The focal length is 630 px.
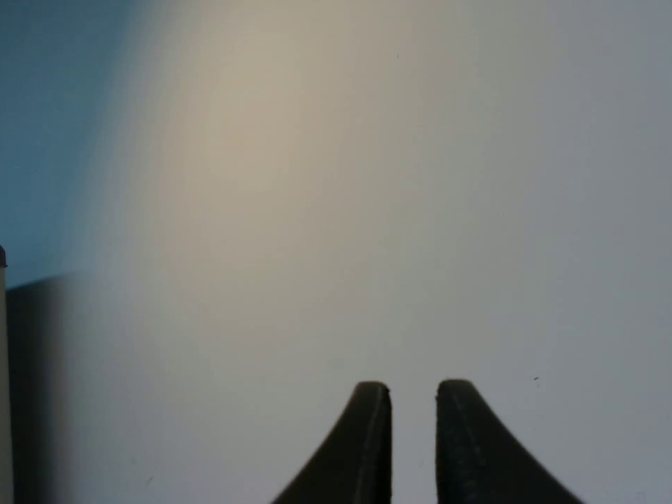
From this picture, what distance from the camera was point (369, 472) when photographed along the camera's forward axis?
83 mm

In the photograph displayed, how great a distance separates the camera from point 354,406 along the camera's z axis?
10.4 centimetres

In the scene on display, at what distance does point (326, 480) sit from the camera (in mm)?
80

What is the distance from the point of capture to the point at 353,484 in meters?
0.079
